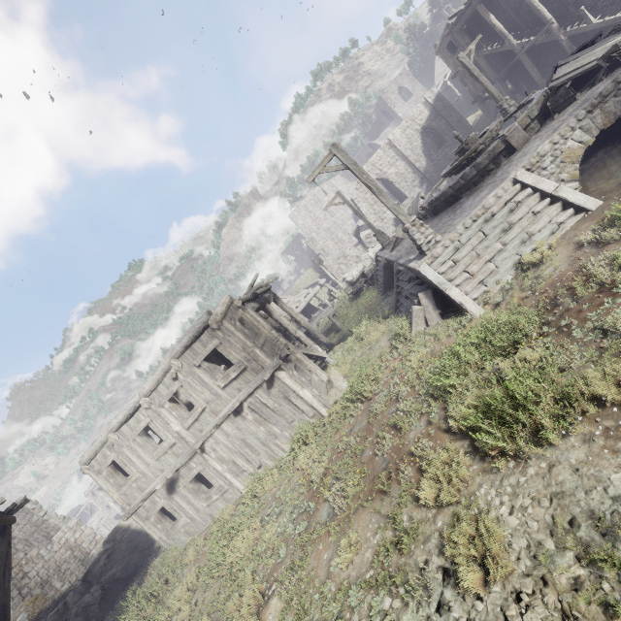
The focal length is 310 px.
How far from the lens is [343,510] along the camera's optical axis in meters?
6.61

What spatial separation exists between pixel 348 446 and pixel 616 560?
566 centimetres

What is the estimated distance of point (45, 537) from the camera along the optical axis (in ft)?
73.1

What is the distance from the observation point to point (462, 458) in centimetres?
520

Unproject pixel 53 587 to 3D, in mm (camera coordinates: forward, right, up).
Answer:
(18766, -15511, -16742)

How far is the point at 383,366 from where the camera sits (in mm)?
10359

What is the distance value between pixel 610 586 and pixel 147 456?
13739mm

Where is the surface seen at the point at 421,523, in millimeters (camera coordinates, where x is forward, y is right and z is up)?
(4816, 1723, -3304)

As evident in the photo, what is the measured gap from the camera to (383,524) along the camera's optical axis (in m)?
5.48

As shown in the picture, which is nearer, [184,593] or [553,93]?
[184,593]

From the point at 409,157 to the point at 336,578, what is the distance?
117 ft

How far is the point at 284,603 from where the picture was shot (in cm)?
596

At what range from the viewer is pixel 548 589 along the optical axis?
10.4 feet

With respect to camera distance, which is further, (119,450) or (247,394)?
(119,450)

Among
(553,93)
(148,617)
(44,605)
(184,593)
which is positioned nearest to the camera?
(184,593)

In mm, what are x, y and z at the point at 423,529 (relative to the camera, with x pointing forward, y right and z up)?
(4789, 1744, -3375)

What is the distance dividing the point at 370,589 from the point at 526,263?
25.8 feet

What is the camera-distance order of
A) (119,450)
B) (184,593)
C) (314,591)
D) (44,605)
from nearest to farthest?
(314,591)
(184,593)
(119,450)
(44,605)

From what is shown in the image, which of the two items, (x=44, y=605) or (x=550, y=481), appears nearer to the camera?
(x=550, y=481)

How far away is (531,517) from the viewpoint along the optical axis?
3766 mm

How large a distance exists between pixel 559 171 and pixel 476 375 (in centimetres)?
700

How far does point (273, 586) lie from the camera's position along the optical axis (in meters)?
6.55

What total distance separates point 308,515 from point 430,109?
3739 centimetres
